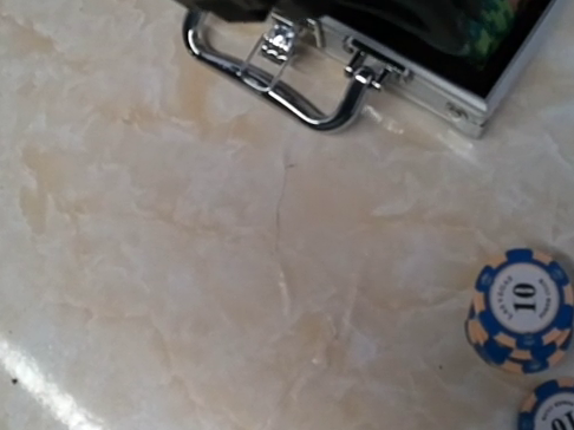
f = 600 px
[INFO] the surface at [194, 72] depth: 30.6 cm
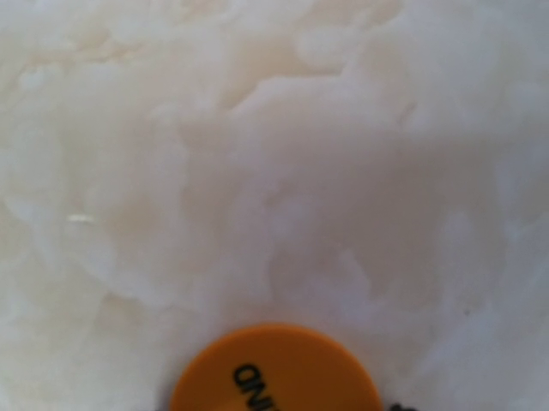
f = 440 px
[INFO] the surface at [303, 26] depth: 9.7 cm
